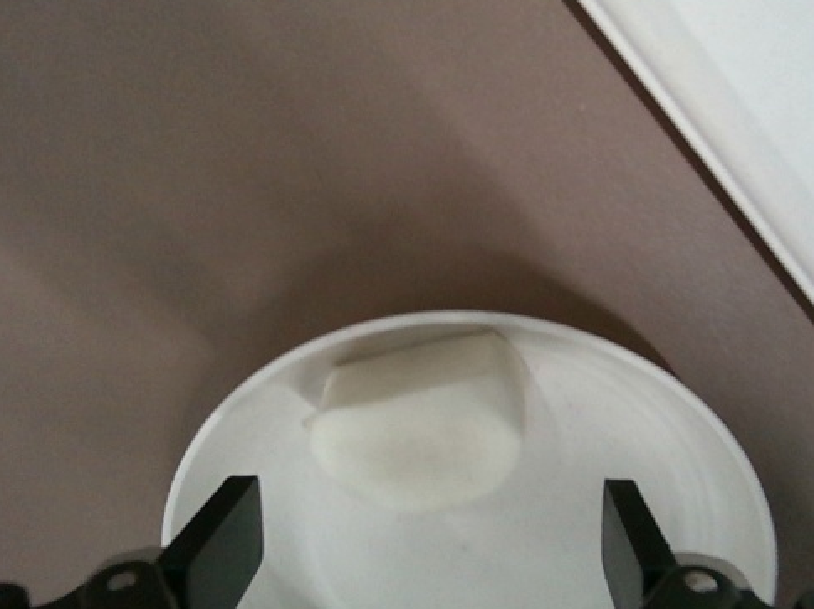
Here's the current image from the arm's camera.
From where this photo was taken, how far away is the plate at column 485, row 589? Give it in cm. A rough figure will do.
Its depth is about 24 cm.
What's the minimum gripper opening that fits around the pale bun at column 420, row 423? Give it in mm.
67 mm, roughly.
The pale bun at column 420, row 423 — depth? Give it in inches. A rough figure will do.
Its depth is about 8 in.
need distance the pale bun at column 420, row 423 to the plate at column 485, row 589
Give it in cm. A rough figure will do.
That's roughly 8 cm.
